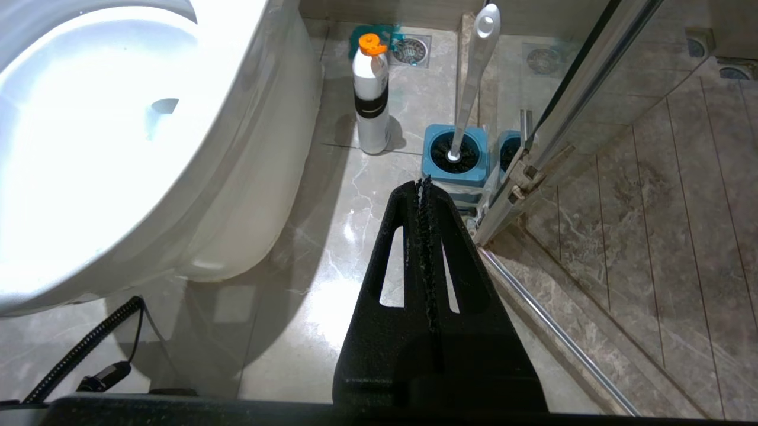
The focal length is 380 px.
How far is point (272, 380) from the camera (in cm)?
64.2
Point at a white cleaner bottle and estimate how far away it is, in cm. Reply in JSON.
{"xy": [369, 61], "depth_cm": 60.0}
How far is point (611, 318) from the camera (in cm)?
64.0
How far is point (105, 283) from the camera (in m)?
0.370
